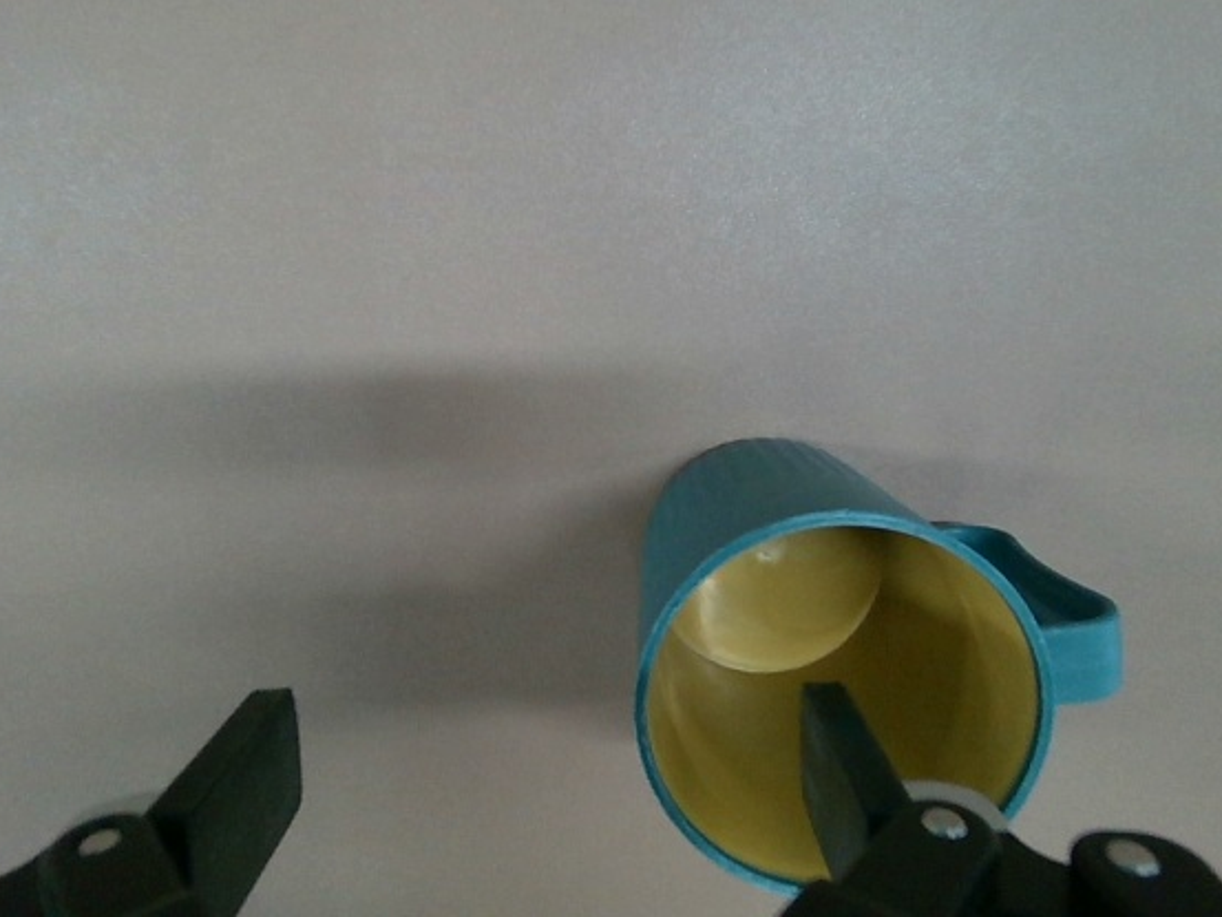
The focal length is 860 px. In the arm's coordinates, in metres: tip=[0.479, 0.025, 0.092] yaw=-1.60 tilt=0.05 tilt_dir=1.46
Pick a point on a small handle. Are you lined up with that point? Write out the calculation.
Small handle: pixel (1079, 624)
Going straight down, the gripper lands at: (583, 550)
Error right in the image ≈ 0.110 m
Error up in the image ≈ 0.007 m, after correcting for the viewing angle (in raw pixels, the point is below the landing spot)
Image right, in the arm's axes = (cos(yaw), sin(yaw)) = (cos(-1.60), sin(-1.60)) = (-0.029, -1.000)
Image up, in the arm's axes = (-sin(yaw), cos(yaw)) = (1.000, -0.029)
Move = error right * image right + error up * image up = 0.110 * (-0.029, -1.000) + 0.007 * (1.000, -0.029) = (0.004, -0.110) m
Target = tip + move = (0.479, 0.025) + (0.004, -0.110) = (0.483, -0.085) m
Distance to move = sqrt(0.004^2 + (-0.110)^2) = 0.110 m
Lined up (within 0.02 m)? 0.110 >= 0.02, so no
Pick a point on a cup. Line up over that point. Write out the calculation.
Cup: pixel (789, 575)
Going straight down, the gripper lands at: (583, 550)
Error right in the image ≈ 0.062 m
Error up in the image ≈ -0.007 m
Image right, in the arm's axes = (cos(yaw), sin(yaw)) = (cos(-1.60), sin(-1.60)) = (-0.029, -1.000)
Image up, in the arm's axes = (-sin(yaw), cos(yaw)) = (1.000, -0.029)
Move = error right * image right + error up * image up = 0.062 * (-0.029, -1.000) + (-0.007) * (1.000, -0.029) = (-0.009, -0.062) m
Target = tip + move = (0.479, 0.025) + (-0.009, -0.062) = (0.470, -0.037) m
Distance to move = sqrt((-0.009)^2 + (-0.062)^2) = 0.063 m
Lined up before the move (within 0.02 m)? 0.063 >= 0.02, so no
